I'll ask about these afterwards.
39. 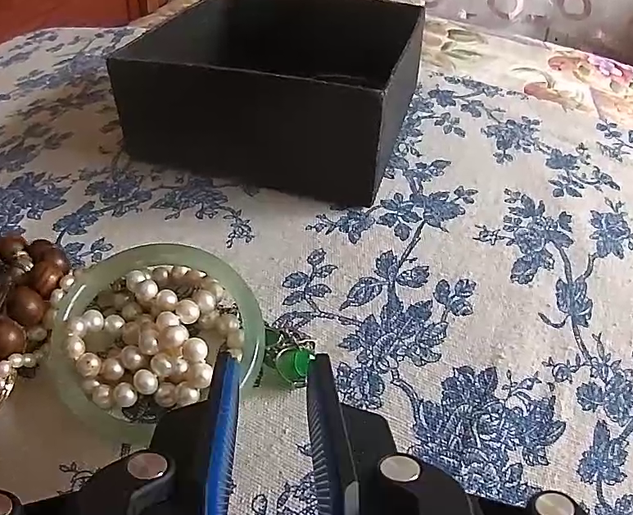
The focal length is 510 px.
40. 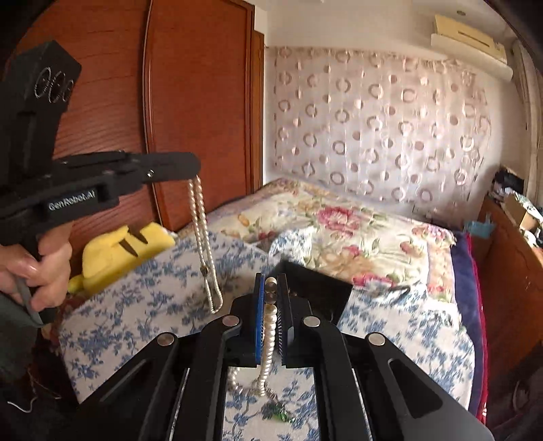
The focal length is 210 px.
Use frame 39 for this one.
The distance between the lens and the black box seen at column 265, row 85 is 189 millimetres.
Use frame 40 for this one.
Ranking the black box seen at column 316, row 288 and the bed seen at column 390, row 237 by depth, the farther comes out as the bed.
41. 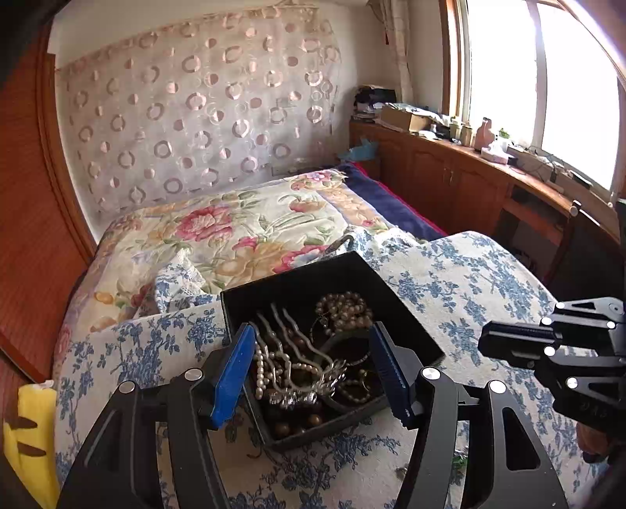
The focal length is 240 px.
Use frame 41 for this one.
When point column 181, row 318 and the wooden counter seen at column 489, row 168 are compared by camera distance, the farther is the wooden counter seen at column 489, row 168.
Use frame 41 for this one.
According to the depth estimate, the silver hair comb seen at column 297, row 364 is 178 millimetres from the camera.
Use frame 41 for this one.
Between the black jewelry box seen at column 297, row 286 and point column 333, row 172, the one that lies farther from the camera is point column 333, row 172.
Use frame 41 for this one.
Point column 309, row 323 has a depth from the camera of 219 millimetres.
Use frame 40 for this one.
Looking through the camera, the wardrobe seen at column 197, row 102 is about 883 millimetres away.
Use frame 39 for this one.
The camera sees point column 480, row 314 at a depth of 179 millimetres.
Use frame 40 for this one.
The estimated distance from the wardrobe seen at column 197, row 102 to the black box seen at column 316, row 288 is 1035 millimetres.
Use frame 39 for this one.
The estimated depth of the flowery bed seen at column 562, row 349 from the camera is 167 millimetres.
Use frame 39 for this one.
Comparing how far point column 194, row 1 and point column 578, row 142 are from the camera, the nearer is point column 578, row 142.
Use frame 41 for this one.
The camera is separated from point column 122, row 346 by 200 millimetres.
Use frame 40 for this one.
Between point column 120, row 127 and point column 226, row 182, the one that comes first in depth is point column 120, row 127.
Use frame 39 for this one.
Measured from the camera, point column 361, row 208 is 220 millimetres away.
